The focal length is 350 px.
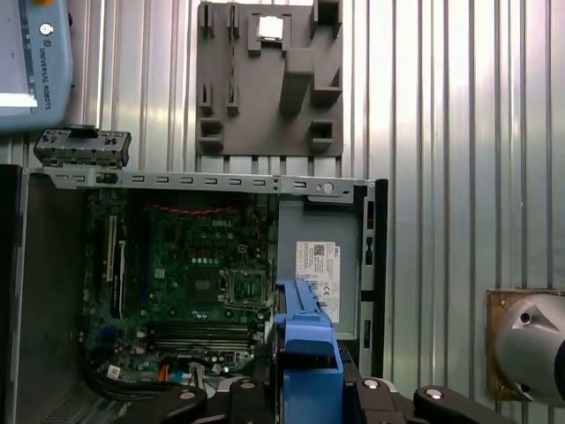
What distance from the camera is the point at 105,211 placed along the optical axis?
1.528ft

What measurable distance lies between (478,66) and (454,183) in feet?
0.59

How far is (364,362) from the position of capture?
12.82 inches

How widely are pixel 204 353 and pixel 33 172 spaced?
290mm

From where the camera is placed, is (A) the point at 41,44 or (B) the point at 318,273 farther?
(A) the point at 41,44

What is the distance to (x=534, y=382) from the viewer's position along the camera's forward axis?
44.0 cm

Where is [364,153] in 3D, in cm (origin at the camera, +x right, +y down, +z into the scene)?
(11.7, -9.0, 50.3)

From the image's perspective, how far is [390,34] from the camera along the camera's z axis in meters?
0.51

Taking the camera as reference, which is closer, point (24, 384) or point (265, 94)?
point (24, 384)

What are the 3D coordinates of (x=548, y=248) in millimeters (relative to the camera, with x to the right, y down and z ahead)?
(392, 48, 509)

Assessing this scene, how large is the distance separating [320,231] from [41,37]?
443 mm

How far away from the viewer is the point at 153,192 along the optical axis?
0.34 metres

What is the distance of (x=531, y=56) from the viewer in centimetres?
52.0

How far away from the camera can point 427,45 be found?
0.51 m

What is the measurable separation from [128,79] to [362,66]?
334 mm

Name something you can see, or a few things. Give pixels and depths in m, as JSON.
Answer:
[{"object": "blue carrier", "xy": [305, 349], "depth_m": 0.123}]

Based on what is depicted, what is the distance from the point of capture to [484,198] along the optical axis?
20.02 inches
